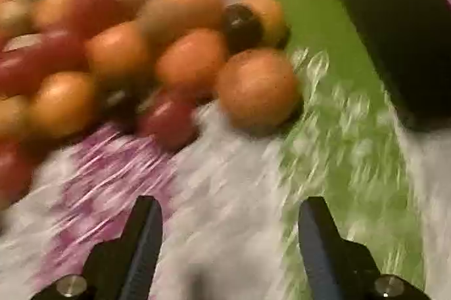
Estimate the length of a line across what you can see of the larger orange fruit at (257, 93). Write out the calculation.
Real size ≈ 4.1 cm
Edge pixels: (221, 110), (297, 75)
Size in the image = √((297 - 221)² + (110 - 75)²) = 84 px
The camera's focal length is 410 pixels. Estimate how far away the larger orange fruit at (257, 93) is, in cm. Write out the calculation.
Distance = focal length · real size / size in the image = 410 · 4.1 / 84 = 20.0 cm
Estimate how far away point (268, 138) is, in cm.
19.9
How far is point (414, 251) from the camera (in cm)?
14.8
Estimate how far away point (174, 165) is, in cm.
19.5
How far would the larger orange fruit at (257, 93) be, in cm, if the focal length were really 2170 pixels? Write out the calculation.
Distance = focal length · real size / size in the image = 2170 · 4.1 / 84 = 105.9 cm
